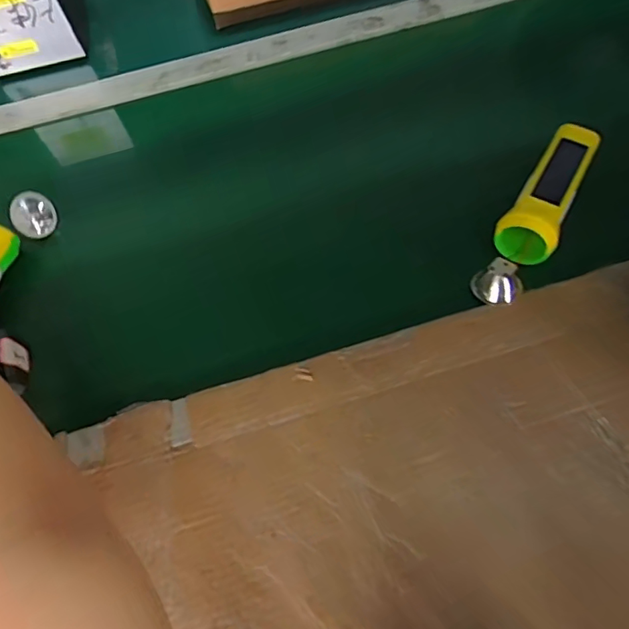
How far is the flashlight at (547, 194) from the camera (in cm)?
45.3
